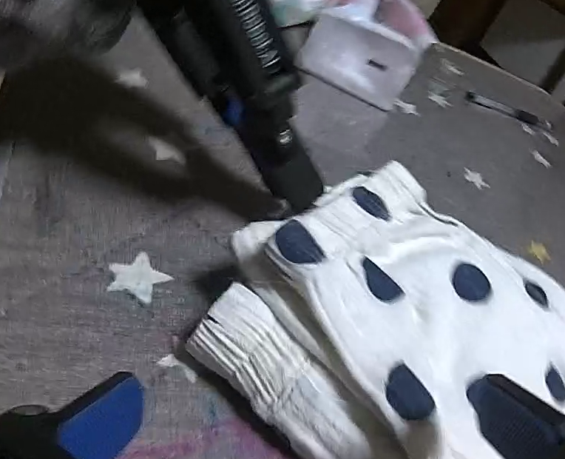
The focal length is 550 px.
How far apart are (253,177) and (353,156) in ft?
0.274

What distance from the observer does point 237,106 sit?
0.199 meters

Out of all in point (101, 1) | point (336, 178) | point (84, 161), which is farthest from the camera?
point (336, 178)

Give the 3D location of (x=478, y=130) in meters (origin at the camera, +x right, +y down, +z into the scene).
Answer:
(0.176, -0.090, 0.468)

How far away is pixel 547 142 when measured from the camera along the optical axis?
1.782 ft

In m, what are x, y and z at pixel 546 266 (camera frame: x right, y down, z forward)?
(0.183, 0.025, 0.349)

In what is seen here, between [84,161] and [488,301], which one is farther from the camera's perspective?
[84,161]

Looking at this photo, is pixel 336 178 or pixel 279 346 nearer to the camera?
pixel 279 346

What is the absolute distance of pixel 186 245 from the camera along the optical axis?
0.232m

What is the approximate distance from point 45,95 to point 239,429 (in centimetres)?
19.8

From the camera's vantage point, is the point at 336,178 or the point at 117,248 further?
the point at 336,178

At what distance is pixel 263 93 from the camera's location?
0.187m

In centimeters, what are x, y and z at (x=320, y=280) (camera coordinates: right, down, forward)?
(1.3, 1.7, 18.6)

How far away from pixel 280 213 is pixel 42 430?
19.2cm

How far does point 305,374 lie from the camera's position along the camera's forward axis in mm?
179

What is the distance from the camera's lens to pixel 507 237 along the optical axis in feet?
1.154

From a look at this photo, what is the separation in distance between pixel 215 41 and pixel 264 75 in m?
0.021

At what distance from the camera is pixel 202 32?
178 mm

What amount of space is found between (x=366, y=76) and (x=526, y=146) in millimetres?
208

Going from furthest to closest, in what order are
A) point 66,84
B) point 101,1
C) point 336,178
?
point 336,178 > point 66,84 > point 101,1

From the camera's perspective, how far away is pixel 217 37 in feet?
0.574

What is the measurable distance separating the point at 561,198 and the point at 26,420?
47.4 centimetres

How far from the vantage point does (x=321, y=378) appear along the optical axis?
0.178 metres
